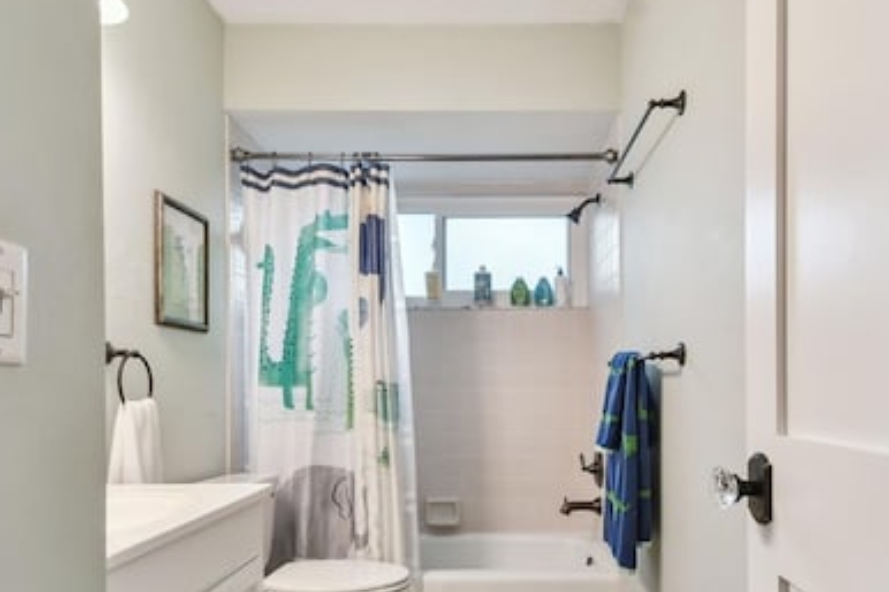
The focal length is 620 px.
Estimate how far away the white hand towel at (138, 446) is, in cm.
163.8
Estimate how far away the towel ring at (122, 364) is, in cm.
167.5
